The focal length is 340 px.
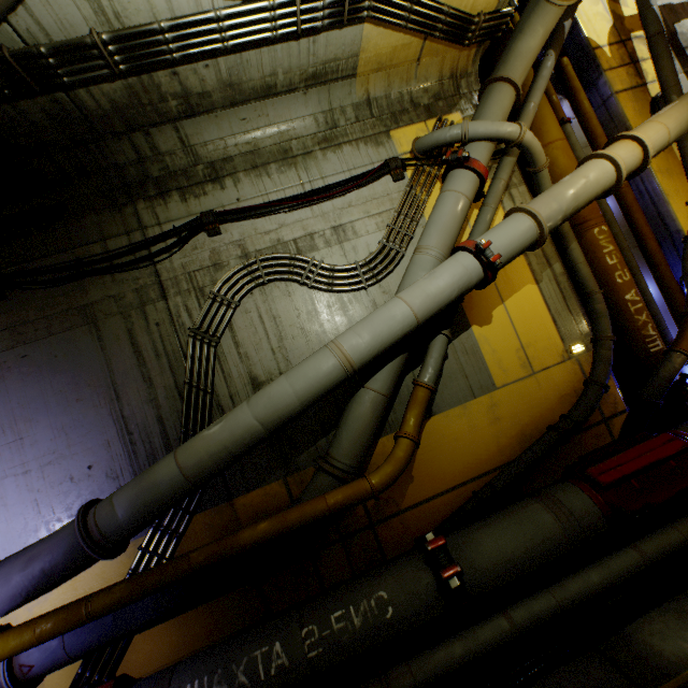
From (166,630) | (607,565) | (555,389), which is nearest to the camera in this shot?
(607,565)

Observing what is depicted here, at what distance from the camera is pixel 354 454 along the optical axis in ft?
13.7

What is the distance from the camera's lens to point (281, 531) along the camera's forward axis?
3639mm

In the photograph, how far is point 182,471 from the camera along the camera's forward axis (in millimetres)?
3496

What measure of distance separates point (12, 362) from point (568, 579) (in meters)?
7.06

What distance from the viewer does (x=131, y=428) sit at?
183 inches

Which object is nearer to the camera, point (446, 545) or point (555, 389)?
point (446, 545)

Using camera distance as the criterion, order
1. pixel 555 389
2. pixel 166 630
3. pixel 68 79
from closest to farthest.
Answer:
pixel 68 79 → pixel 166 630 → pixel 555 389

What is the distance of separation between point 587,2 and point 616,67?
4.60ft

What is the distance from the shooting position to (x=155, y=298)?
4.91 metres

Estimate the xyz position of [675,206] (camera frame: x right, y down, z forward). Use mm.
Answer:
(5796, -2395, 6012)

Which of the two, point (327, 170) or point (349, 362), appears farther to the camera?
point (327, 170)

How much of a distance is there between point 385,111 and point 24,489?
7.56m

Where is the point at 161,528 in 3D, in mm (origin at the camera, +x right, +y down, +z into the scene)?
(-2346, 2374, 4430)

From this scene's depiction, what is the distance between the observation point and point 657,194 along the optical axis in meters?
6.11

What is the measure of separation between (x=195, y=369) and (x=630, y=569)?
5363mm

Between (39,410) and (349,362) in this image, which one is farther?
(39,410)

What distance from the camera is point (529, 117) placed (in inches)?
216

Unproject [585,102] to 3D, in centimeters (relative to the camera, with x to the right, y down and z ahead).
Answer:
(433, -433, 618)

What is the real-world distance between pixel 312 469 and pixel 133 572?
2523mm

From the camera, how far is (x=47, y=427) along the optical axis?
4.54 meters

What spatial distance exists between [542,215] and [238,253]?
4.15 m

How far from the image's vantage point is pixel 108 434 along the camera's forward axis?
181 inches
